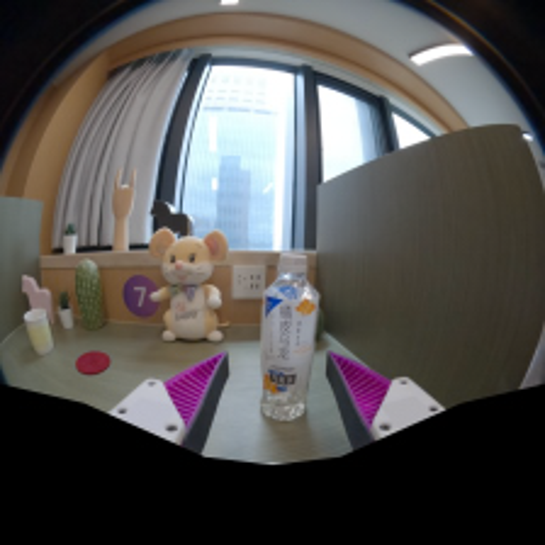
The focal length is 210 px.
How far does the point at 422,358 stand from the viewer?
228 millimetres

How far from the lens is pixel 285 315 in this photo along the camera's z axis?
21.8 centimetres

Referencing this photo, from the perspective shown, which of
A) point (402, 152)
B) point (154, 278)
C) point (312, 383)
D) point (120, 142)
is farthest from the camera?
point (120, 142)

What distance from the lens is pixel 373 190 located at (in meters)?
0.335

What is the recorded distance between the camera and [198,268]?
0.437m

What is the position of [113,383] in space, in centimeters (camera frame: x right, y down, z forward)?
(-27.2, 19.0, 24.0)

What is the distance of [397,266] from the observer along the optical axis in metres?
0.294

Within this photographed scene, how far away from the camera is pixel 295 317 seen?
0.217 meters

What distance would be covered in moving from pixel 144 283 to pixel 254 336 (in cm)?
32.7

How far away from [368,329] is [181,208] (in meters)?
1.092

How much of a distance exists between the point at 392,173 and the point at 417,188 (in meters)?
0.061

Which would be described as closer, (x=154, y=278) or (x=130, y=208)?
(x=154, y=278)

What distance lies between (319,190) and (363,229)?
0.233 metres

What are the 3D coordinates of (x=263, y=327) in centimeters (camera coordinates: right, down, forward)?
(-1.0, 6.3, 23.6)

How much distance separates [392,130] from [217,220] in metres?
1.506

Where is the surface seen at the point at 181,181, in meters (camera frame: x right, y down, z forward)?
(-0.502, -0.495, 1.012)

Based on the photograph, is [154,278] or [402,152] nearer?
[402,152]

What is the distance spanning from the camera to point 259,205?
3.994ft

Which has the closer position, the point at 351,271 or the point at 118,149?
the point at 351,271

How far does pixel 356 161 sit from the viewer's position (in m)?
1.267

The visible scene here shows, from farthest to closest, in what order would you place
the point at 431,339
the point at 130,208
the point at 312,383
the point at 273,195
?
1. the point at 273,195
2. the point at 130,208
3. the point at 312,383
4. the point at 431,339

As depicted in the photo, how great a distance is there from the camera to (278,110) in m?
1.139

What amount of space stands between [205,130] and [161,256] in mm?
1004
